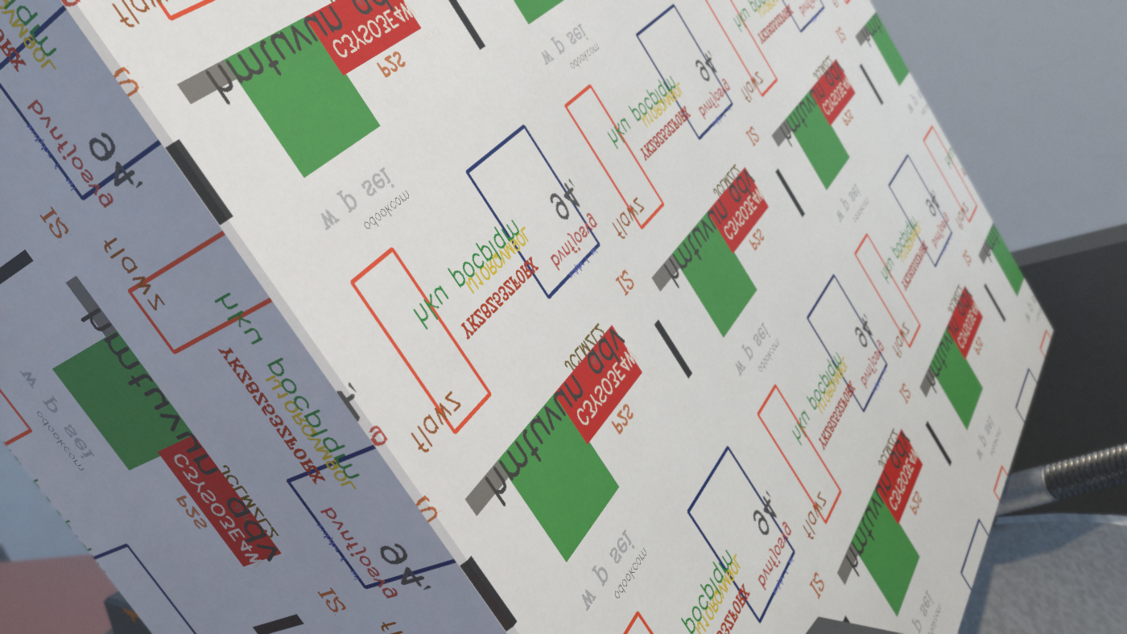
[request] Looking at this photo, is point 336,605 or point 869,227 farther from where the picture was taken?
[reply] point 869,227
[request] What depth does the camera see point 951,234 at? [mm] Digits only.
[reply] 289
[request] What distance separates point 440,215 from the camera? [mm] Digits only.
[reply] 168
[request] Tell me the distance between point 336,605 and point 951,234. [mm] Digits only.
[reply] 175
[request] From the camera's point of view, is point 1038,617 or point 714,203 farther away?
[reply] point 1038,617
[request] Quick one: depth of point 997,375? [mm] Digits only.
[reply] 282
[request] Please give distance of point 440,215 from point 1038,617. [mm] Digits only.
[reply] 179
